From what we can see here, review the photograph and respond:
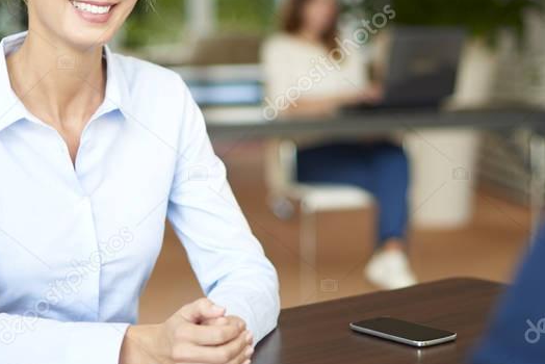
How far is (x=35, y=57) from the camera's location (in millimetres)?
1826

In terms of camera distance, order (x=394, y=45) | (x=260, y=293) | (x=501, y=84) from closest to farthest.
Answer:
(x=260, y=293)
(x=394, y=45)
(x=501, y=84)

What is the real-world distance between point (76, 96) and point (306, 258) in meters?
3.63

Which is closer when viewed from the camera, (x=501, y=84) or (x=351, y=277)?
(x=351, y=277)

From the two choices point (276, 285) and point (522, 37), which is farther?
point (522, 37)

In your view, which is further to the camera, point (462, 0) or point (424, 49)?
point (462, 0)

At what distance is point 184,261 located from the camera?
5.45 metres

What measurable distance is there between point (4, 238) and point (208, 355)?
470mm

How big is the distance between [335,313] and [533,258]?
39.5 inches

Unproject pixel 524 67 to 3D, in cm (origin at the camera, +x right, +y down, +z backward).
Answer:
(160, -73, -706)

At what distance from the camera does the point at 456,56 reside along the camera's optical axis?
4.65m

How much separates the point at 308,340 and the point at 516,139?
16.6 ft

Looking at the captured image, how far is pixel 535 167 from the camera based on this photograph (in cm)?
519

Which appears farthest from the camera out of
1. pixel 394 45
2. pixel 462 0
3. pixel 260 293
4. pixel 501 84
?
pixel 501 84

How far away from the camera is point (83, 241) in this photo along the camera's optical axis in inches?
67.9

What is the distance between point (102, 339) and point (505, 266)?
4029 millimetres

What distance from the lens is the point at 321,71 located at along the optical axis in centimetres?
503

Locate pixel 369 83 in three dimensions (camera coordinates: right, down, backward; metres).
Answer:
(0.52, -0.53, -5.98)

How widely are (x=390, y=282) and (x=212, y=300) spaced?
3129 millimetres

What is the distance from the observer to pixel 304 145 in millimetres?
5002

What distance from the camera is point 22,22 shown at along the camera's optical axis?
5053 mm

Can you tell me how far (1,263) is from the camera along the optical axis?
1.70 meters

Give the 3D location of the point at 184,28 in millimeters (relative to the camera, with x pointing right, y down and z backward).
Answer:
(-1001, -1747, -12625)
